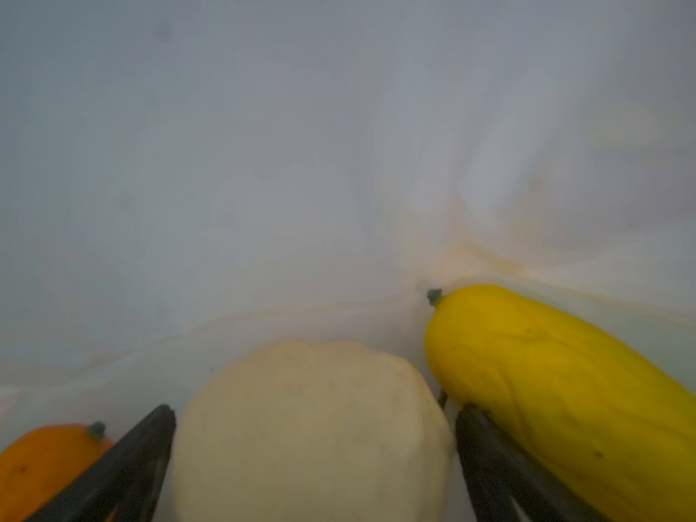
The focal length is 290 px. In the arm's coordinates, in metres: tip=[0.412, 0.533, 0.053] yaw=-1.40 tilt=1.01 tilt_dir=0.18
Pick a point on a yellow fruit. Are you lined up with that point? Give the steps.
Yellow fruit: at (600, 416)
Going straight down, the gripper lands at: (314, 423)
Offset right in the image ~ 0.080 m
Offset up in the image ~ -0.002 m
Image right, in the arm's axes = (cos(yaw), sin(yaw)) = (cos(-1.40), sin(-1.40)) = (0.170, -0.985)
Image up, in the arm's axes = (-sin(yaw), cos(yaw)) = (0.985, 0.170)
Move = offset right * image right + offset up * image up = 0.080 * (0.170, -0.985) + (-0.002) * (0.985, 0.170) = (0.012, -0.079) m
Goal = tip + move = (0.412, 0.533) + (0.012, -0.079) = (0.424, 0.454) m
Length of the move = sqrt(0.012**2 + (-0.079)**2) = 0.080 m
Lined up (within 0.02 m)? 0.080 >= 0.02, so no
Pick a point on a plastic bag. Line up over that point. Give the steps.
Plastic bag: at (168, 183)
Going straight down, the gripper lands at: (314, 423)
Offset right in the image ~ -0.092 m
Offset up in the image ~ 0.127 m
Image right, in the arm's axes = (cos(yaw), sin(yaw)) = (cos(-1.40), sin(-1.40)) = (0.170, -0.985)
Image up, in the arm's axes = (-sin(yaw), cos(yaw)) = (0.985, 0.170)
Move = offset right * image right + offset up * image up = -0.092 * (0.170, -0.985) + 0.127 * (0.985, 0.170) = (0.109, 0.112) m
Goal = tip + move = (0.412, 0.533) + (0.109, 0.112) = (0.521, 0.645) m
Length of the move = sqrt(0.109**2 + 0.112**2) = 0.156 m
Lined up already (within 0.02 m)? 0.156 >= 0.02, so no
